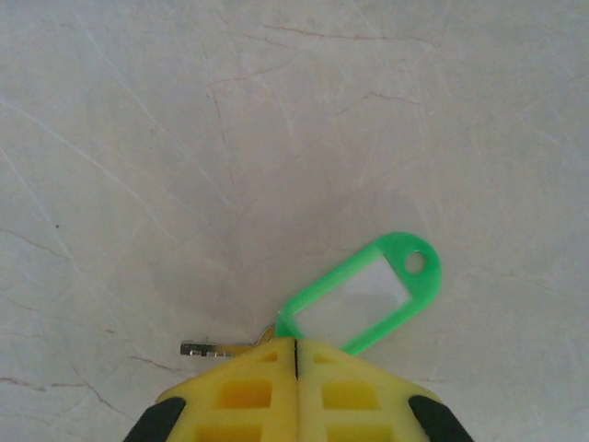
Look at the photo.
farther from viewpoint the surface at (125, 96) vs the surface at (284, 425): surface at (125, 96)
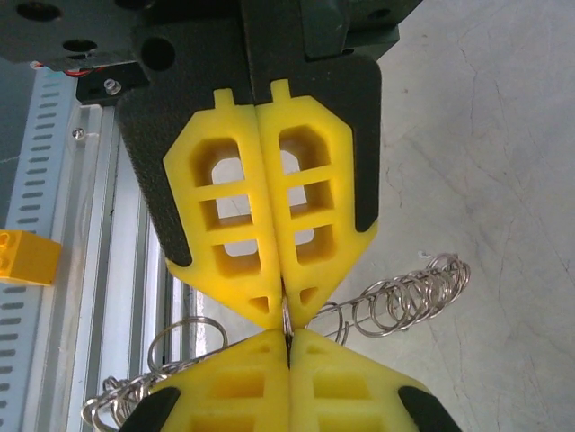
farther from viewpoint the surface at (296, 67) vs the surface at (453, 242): surface at (453, 242)
